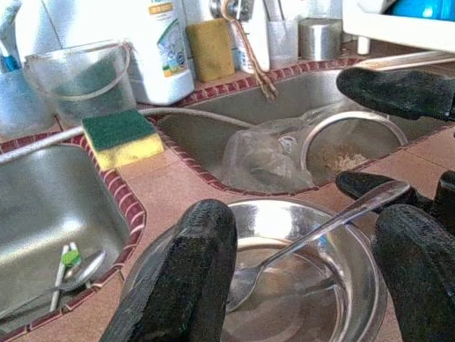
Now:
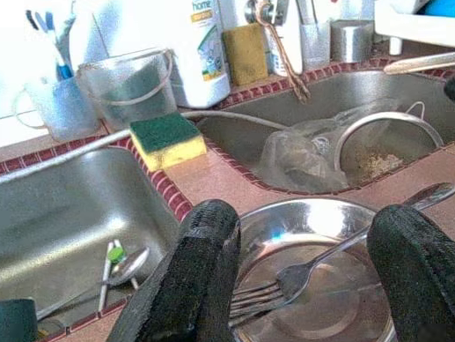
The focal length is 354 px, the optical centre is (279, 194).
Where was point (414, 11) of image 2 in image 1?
[382, 11]
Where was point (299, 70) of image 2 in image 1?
[266, 68]
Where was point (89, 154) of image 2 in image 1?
[40, 152]
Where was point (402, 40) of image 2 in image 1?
[370, 40]
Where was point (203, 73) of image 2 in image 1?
[164, 69]
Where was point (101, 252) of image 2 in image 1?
[54, 256]
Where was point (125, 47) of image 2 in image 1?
[80, 39]
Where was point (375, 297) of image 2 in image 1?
[324, 302]
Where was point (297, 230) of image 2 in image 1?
[248, 233]
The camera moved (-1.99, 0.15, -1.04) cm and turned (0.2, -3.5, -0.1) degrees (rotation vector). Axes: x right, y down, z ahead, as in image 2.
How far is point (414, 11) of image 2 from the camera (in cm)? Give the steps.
Match in image 1: (382, 11)
Lens distortion: small
Without the rotation = (382, 11) rotated by (-0.2, 3.5, 0.1) degrees = (406, 9)
Parallax in x = 406 - 414 = -8 px, too small to triangulate
Depth by eye ≈ 66.1 cm
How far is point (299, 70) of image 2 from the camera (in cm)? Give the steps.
Match in image 1: (266, 68)
Lens distortion: small
Without the rotation = (266, 68) rotated by (-0.2, 3.5, 0.1) degrees = (288, 69)
Parallax in x = 288 - 299 = -11 px
Pixels from centre = 288 - 279 = 9 px
Depth = (focal length × move right - pixels from centre × move ahead) / parallax = (354 × (-1.99) - 9 × (-1.04)) / (-11) = (-704.46 - (-9.36)) / (-11) = -695.1 / (-11) = 63.2 cm
